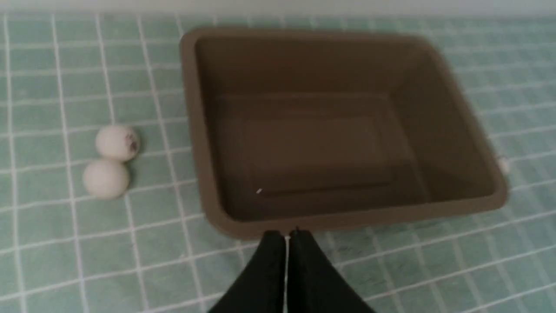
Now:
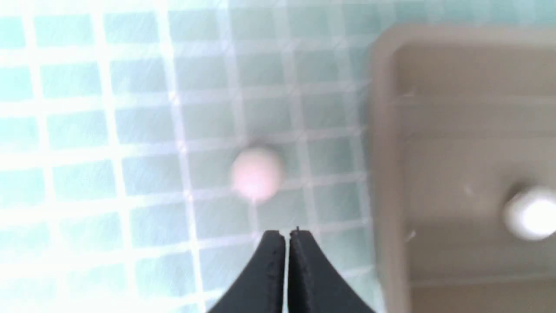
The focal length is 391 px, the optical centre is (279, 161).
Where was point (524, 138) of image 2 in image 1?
[334, 119]
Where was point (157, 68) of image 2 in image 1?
[49, 82]
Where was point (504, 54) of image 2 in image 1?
[278, 43]
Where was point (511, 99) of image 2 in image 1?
[320, 95]
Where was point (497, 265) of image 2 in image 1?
[325, 204]
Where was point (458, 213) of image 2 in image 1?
[289, 169]
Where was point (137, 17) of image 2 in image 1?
[38, 53]
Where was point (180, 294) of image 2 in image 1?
[55, 234]
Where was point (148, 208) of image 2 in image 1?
[33, 172]
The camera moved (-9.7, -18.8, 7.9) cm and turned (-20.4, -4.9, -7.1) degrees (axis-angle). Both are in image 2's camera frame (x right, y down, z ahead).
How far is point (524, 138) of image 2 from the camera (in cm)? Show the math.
Same point in image 1: (334, 119)
Lens distortion: small
Corrected for the turn = (334, 119) rotated by (20.4, 4.9, 7.1) degrees = (392, -25)
Disparity in y = -25 - 138 = -163 px
Pixels from centre = -25 - 161 = -186 px
Depth = (focal length * move down - pixels from centre * move ahead) / disparity = (391 * (-18.8) - (-186) * 7.9) / (-163) = (-7350.8 - (-1469.4)) / (-163) = -5881.4 / (-163) = 36.1 cm
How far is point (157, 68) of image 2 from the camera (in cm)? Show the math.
Same point in image 1: (49, 82)
Lens distortion: small
Corrected for the turn = (49, 82) rotated by (20.4, 4.9, 7.1) degrees = (81, -104)
Disparity in y = -104 - 68 = -172 px
Pixels from centre = -104 - 161 = -265 px
Depth = (focal length * move down - pixels from centre * move ahead) / disparity = (391 * (-18.8) - (-265) * 7.9) / (-172) = (-7350.8 - (-2093.5)) / (-172) = -5257.3 / (-172) = 30.6 cm
